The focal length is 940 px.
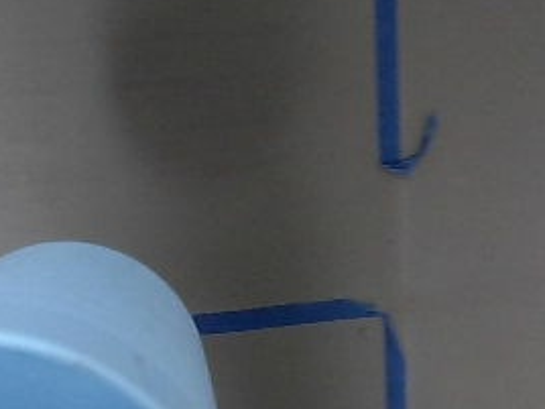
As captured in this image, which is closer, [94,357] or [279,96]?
[94,357]

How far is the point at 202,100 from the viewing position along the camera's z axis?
411 millimetres

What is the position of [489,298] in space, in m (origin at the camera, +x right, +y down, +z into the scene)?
(0.099, 0.043, 0.454)

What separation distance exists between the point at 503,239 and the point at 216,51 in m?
0.16

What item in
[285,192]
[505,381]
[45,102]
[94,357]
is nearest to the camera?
[94,357]

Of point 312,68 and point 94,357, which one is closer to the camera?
point 94,357

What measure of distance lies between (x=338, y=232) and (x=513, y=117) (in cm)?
9.4

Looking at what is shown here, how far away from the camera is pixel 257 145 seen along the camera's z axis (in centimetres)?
41.9

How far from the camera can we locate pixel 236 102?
414 mm

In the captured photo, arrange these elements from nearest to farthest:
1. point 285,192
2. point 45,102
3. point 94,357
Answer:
point 94,357, point 45,102, point 285,192

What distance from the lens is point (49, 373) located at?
201 mm

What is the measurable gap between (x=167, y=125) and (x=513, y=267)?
17.3 centimetres

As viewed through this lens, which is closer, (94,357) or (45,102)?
(94,357)

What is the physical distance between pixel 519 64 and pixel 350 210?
0.327ft

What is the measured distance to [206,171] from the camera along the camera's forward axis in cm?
41.7

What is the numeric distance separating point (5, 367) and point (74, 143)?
8.38 inches

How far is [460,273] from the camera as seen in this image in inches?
17.68

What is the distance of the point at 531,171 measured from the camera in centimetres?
44.6

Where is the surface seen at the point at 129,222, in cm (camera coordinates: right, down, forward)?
(-6.3, 0.8, 41.5)

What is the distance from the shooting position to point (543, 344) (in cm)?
46.4

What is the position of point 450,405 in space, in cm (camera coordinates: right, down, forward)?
(8.2, 9.4, 46.1)

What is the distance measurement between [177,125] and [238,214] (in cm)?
4.9

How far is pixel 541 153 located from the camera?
1.461 ft
